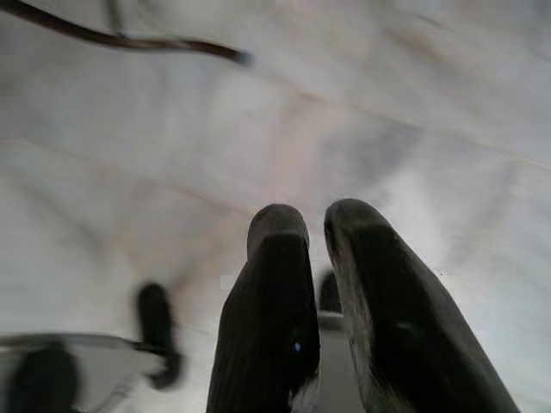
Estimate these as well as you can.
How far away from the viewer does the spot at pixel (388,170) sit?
63.4 cm.
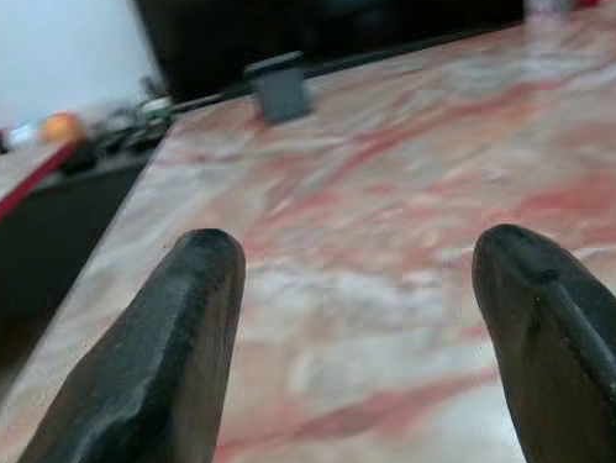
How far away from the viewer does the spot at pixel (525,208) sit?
32.0 cm.
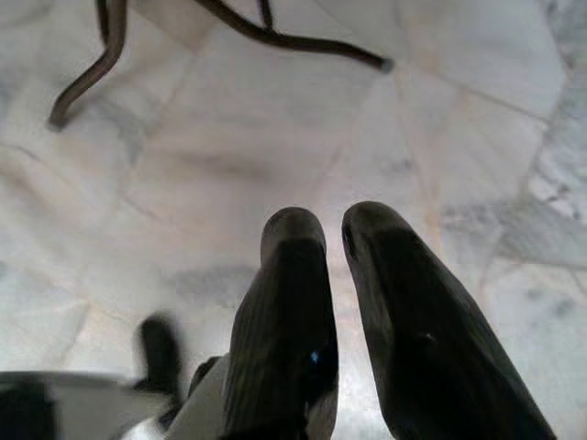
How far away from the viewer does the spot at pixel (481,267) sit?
63.8 cm.
